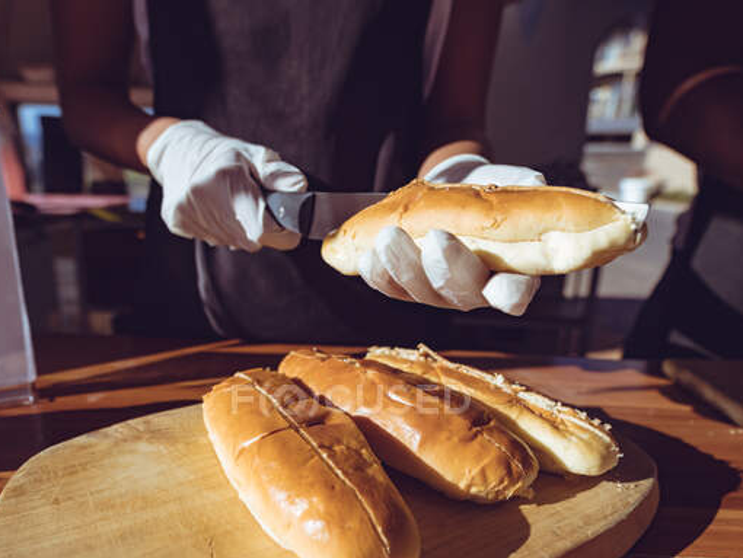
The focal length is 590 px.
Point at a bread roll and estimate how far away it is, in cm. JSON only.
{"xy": [500, 226], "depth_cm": 30.7}
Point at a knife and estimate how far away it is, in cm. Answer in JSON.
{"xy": [316, 210], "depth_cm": 36.2}
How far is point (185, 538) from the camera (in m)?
0.275
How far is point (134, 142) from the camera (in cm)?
51.2
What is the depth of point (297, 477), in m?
0.268
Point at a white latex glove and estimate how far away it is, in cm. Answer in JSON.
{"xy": [449, 254], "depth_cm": 29.8}
